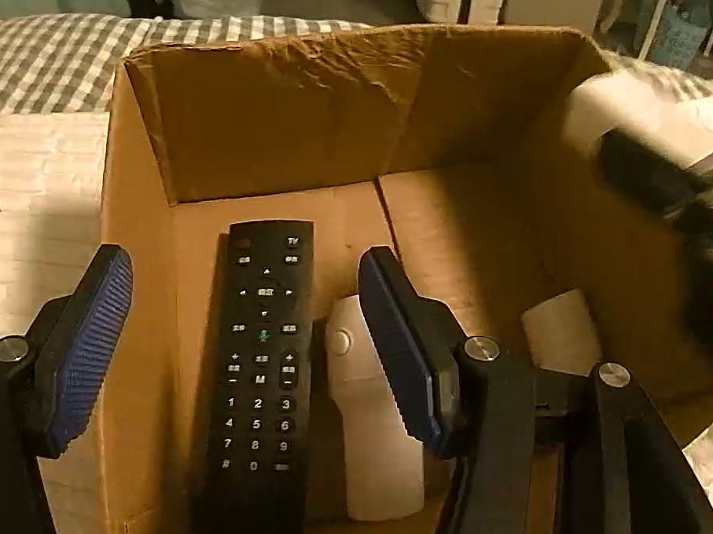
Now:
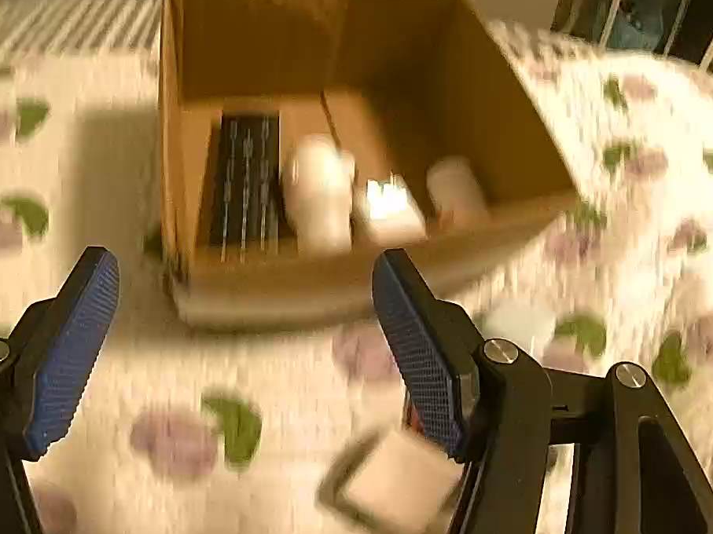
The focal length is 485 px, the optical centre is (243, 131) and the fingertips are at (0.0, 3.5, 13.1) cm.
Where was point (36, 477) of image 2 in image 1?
out of view
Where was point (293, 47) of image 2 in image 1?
[338, 118]
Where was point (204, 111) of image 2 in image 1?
[206, 218]
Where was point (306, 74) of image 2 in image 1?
[357, 156]
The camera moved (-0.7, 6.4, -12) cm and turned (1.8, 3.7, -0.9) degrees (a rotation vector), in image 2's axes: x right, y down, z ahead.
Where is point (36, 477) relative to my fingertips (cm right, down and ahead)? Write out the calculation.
Match in image 1: out of view, so can't triangulate
Depth ≈ 18.1 cm
Right of the camera ≈ -10.4 cm
Down from the camera ≈ 17.5 cm
From the fingertips = (right, down, depth) - fingertips = (-10.4, 17.5, 18.1) - (0.0, 3.5, 13.1) = (-10.4, 14.0, 5.0) cm
Would the fingertips close on that exact spot? no
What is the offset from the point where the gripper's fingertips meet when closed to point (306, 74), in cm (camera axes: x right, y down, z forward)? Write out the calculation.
Match in image 1: (357, 156)
Lens distortion: small
Without the rotation = (357, 156) rotated by (-1.8, -3.7, 0.9) degrees = (324, 172)
Shift in y = 172 - 74 = 98 px
Pixels from centre = 172 - 131 = 41 px
Depth = (focal length * move down - pixels from centre * move ahead) / shift = (485 * 6.4 - 41 * (-12)) / 98 = (3104 - (-492)) / 98 = 3596 / 98 = 36.7 cm
Right of the camera = (x - centre x) * depth / focal length = (306 - 243) * 36.7 / 485 = 4.8 cm
Down from the camera = (y - centre y) * depth / focal length = (74 - 131) * 36.7 / 485 = -4.3 cm
From the fingertips = (right, down, depth) - fingertips = (4.8, -4.3, 36.7) - (0.0, 3.5, 13.1) = (4.8, -7.8, 23.6) cm
Would the fingertips close on that exact spot? no
